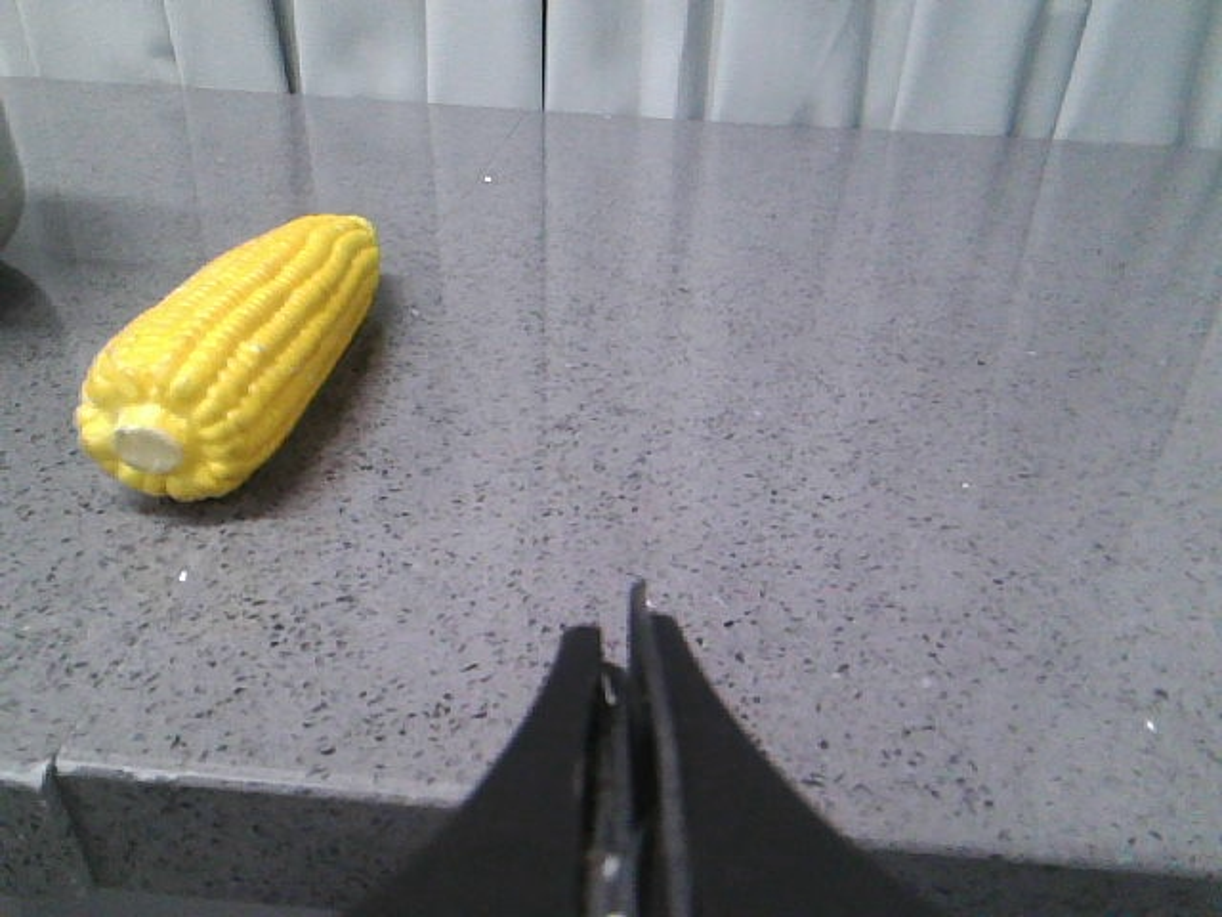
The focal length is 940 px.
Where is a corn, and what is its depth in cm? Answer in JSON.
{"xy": [201, 386], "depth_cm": 24.1}
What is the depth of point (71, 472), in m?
0.274
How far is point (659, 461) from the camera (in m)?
0.292
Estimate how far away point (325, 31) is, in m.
0.721
